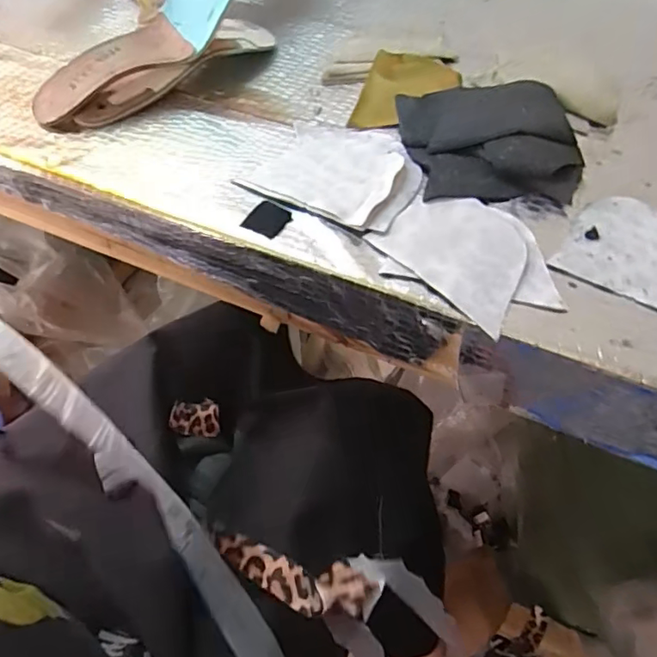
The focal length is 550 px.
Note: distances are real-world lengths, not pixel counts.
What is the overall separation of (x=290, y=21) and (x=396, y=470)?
1.610 ft

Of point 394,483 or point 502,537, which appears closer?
point 394,483

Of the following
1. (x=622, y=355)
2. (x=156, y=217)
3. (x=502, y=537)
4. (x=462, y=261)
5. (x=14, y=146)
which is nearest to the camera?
(x=622, y=355)

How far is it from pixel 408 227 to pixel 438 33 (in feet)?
0.977

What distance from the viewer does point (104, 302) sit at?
104.2 cm

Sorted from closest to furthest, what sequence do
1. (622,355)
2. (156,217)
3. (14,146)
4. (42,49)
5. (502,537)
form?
(622,355) → (156,217) → (14,146) → (42,49) → (502,537)

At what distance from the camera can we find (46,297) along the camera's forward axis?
0.992 metres

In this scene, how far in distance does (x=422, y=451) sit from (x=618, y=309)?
0.675 feet

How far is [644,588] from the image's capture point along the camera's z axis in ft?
1.876

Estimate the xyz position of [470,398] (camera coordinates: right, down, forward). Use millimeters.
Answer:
(103, 51, 399)

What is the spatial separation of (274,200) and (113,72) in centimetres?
20.8

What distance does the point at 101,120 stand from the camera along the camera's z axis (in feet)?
1.613

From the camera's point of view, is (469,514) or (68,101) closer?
(68,101)

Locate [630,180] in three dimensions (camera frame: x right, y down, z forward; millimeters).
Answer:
(235, -115, 428)

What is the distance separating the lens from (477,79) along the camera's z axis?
0.513 meters

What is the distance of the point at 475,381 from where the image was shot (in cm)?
39.1

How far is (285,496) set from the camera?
46.7 cm

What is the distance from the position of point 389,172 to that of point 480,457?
771 mm

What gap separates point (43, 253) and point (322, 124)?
0.708 meters

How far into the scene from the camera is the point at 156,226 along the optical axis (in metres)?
0.435

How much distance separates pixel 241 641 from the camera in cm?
34.9

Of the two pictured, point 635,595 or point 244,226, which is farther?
point 635,595

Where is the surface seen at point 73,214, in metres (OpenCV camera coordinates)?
(-0.221, -0.099, 0.478)
